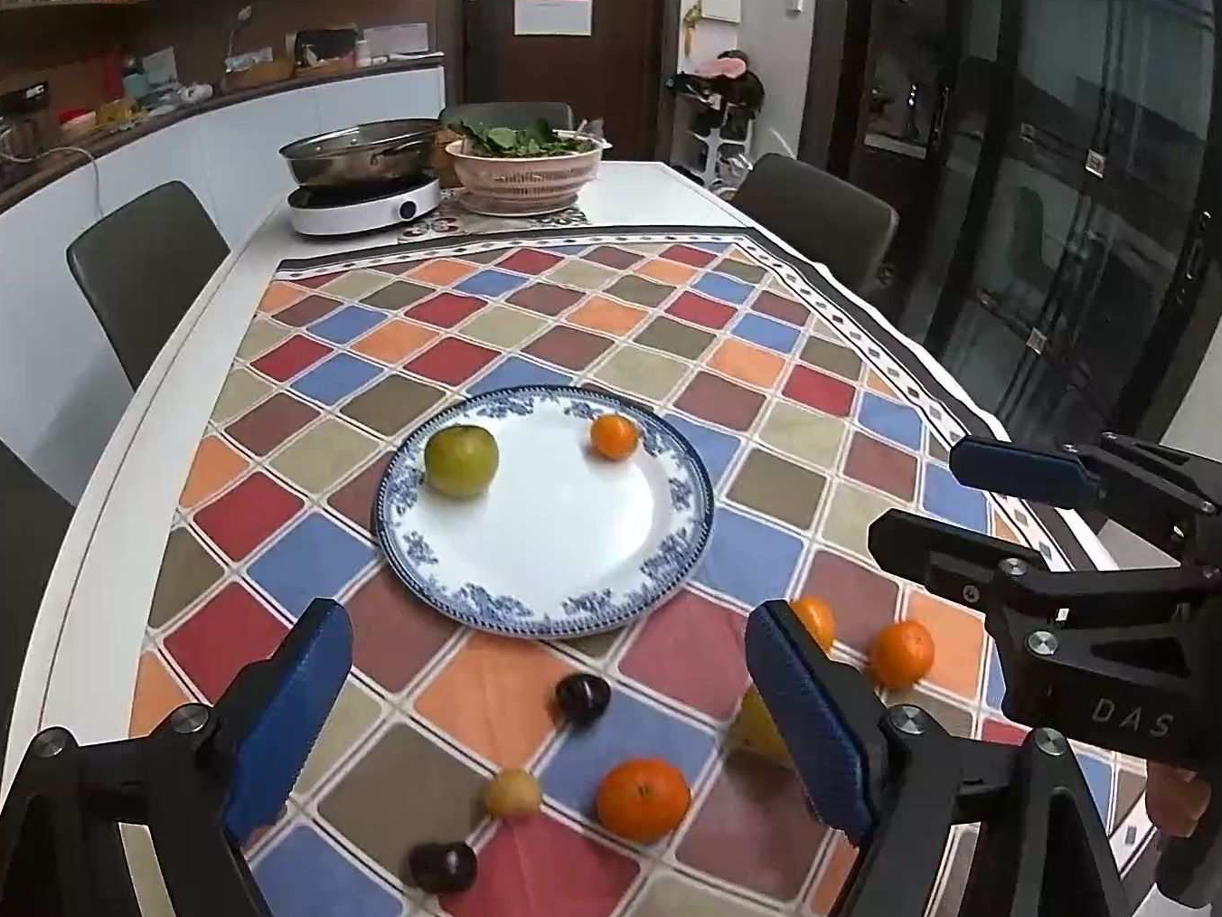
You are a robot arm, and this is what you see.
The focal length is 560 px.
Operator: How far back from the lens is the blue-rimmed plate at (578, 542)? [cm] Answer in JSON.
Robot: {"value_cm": 33.9}
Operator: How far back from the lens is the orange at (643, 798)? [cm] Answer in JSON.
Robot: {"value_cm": 19.9}
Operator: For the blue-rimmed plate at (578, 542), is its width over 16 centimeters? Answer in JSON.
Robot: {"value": true}
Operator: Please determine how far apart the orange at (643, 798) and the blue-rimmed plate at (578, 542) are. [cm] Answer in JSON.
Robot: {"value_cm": 16.8}
